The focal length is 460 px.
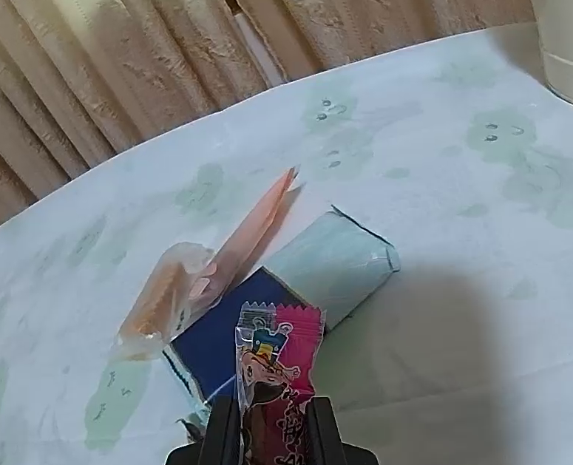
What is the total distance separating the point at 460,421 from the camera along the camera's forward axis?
140mm

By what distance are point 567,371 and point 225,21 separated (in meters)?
0.770

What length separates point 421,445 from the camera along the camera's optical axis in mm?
139

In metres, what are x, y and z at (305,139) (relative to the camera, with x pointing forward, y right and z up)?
(0.348, 0.015, 0.072)

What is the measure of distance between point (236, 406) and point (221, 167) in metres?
0.292

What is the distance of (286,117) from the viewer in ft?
1.239

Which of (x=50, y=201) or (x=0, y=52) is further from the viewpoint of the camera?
(x=0, y=52)

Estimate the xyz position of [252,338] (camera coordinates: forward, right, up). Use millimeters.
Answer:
(128, -10, -30)

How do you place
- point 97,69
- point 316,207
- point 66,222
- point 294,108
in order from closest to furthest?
point 316,207
point 294,108
point 66,222
point 97,69

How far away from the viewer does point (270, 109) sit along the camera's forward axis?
1.257ft

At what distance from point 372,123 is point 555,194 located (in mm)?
156

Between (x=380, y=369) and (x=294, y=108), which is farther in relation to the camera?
(x=294, y=108)

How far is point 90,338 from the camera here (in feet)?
0.909

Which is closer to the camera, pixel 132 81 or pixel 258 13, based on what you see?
pixel 258 13

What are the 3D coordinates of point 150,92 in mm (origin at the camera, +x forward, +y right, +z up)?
(901, -281, 302)

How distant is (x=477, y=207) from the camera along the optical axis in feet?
0.709

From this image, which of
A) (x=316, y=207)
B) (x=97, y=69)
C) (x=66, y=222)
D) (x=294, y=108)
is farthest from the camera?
(x=97, y=69)

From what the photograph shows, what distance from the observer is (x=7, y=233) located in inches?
19.51

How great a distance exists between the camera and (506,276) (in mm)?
177

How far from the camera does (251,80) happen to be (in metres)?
0.808

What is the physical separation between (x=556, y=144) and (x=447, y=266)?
4.33 inches

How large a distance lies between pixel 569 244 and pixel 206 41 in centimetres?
72.2

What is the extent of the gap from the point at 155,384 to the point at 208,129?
0.249 m
